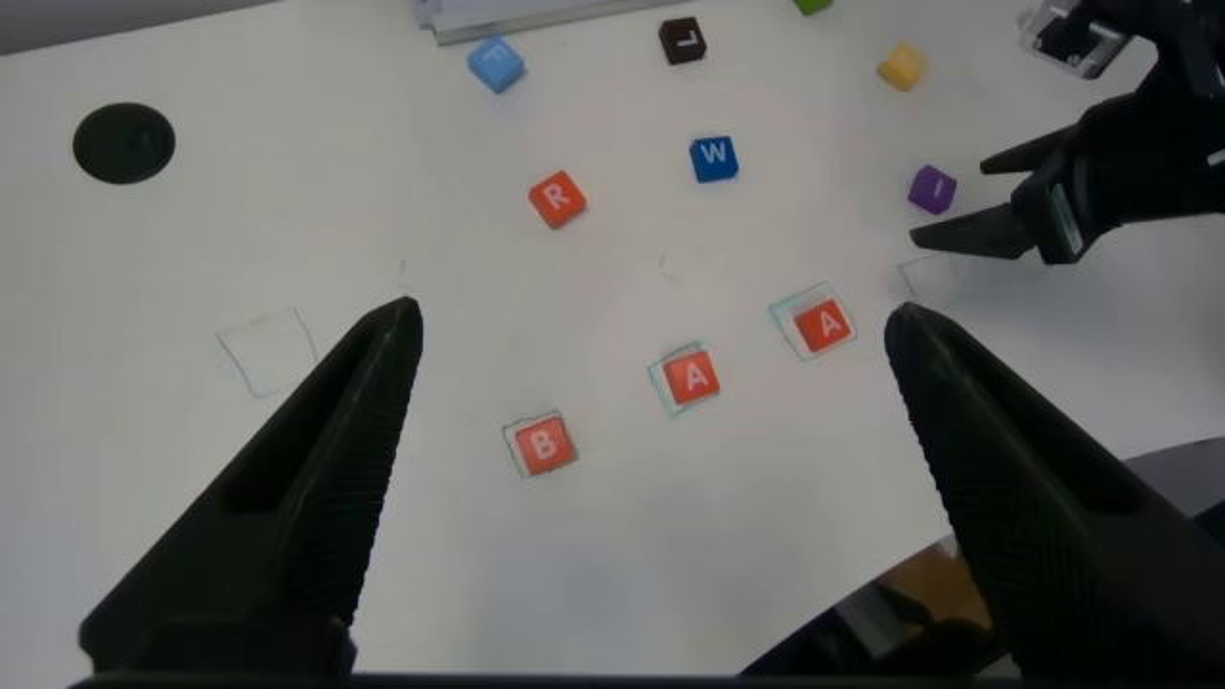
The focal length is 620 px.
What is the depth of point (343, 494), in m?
0.094
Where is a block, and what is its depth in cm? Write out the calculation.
Pixel: (494, 64)
Edges: (479, 46), (514, 82)
Span in pixels = √((514 − 479)² + (82 − 46)²) = 50 px
Real span ≈ 3.5 cm
Depth = focal length × real span ÷ span in pixels = 620 × 3.5 ÷ 50 = 43.4 cm
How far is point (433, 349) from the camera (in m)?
0.414
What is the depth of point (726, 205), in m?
0.480
